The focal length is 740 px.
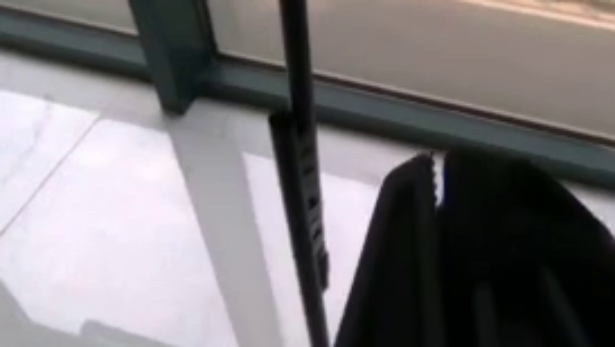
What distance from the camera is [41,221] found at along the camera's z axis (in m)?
1.469

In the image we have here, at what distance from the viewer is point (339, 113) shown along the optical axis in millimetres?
1555

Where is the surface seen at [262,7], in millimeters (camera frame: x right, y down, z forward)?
(-88, -342, 1547)

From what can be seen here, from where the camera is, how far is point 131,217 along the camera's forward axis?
1.463 meters

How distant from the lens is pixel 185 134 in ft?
5.215

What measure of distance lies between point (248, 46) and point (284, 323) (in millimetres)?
651

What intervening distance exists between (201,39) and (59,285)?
599mm

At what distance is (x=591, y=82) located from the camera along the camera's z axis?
1.364m

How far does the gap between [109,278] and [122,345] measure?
14.4cm

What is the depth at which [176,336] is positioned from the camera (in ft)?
4.249

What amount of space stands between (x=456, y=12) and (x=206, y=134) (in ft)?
1.908

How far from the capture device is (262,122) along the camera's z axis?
5.241 feet

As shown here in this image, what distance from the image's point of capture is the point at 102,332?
1311 mm

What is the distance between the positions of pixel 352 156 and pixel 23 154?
26.90 inches

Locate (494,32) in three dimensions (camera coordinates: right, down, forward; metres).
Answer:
(0.355, -0.265, 1.364)

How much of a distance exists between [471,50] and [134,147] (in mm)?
724

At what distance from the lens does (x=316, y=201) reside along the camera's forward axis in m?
0.725

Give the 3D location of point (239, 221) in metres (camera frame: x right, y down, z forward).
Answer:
(-0.126, 0.095, 1.438)
